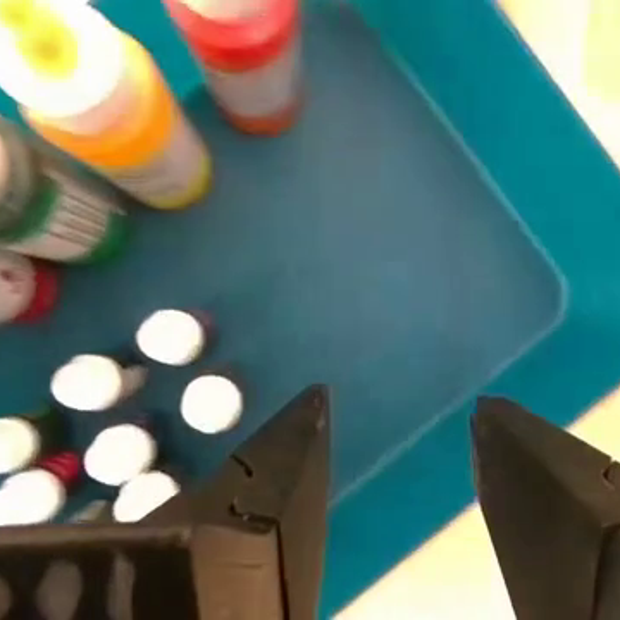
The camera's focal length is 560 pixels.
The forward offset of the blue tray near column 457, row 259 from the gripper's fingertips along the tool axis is 127 mm.
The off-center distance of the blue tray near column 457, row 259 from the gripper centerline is 30 mm to the right.
